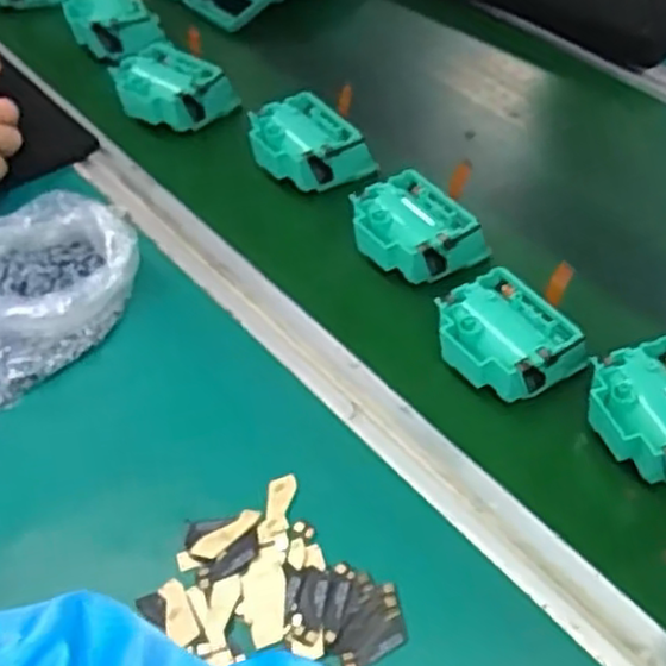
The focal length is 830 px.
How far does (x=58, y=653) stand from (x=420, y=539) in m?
0.191

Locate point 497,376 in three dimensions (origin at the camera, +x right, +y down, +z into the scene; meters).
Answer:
(0.094, 0.025, 0.462)

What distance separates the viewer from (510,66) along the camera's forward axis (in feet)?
2.546

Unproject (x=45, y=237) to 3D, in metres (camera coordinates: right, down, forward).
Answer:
(-0.185, -0.062, 0.572)

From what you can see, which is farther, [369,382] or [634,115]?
[634,115]

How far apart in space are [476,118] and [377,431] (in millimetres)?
347

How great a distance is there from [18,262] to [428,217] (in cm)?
27.3

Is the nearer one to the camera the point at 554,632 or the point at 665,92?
the point at 554,632

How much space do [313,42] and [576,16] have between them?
0.266 metres

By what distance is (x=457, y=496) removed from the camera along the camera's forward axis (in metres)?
0.442

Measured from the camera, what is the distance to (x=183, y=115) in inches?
26.80

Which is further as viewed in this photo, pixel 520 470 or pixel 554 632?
pixel 520 470

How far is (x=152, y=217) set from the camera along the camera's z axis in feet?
2.015

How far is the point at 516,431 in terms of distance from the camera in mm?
487

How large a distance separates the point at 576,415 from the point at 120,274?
290 mm

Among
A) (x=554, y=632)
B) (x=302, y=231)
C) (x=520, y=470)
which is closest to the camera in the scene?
(x=554, y=632)

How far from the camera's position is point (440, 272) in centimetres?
56.0

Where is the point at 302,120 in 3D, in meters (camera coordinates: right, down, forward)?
(-0.021, -0.163, 0.654)

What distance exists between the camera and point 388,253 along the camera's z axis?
546 millimetres

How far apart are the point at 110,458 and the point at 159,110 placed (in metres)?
0.281

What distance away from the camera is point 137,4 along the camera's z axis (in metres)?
0.786

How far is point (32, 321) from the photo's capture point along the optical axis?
1.672 ft

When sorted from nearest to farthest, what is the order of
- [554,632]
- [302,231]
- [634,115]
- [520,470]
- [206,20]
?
[554,632], [520,470], [302,231], [634,115], [206,20]
